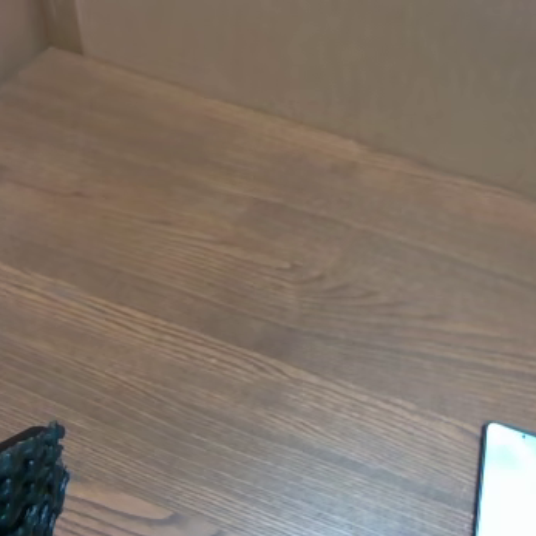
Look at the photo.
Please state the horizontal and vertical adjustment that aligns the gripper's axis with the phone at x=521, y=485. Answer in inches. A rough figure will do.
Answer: Right 8 in, then down 12 in
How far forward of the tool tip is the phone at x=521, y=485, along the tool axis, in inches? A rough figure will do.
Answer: 10 in
